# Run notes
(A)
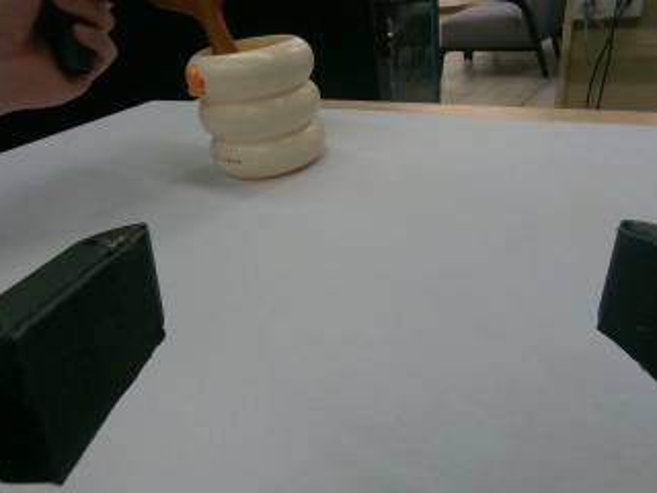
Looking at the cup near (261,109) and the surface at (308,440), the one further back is the cup near (261,109).
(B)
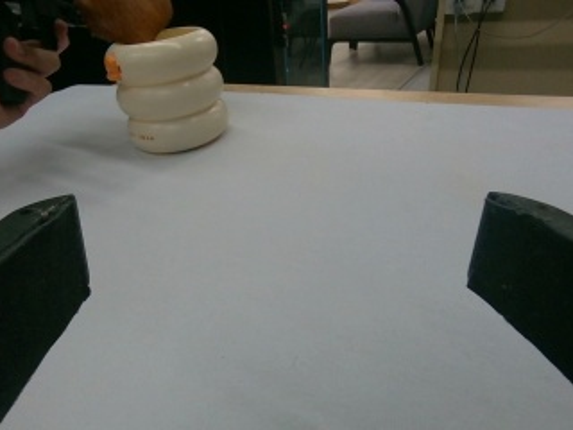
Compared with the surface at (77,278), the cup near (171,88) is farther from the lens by 24.9 cm.
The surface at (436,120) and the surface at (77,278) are 35.6 cm apart.
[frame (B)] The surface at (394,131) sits 36.0 cm from the camera.
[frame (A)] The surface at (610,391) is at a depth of 15.8 cm.
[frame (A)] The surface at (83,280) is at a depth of 7.0 cm.
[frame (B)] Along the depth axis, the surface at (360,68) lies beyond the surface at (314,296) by 314.9 cm.
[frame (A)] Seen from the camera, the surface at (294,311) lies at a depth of 22.9 cm.
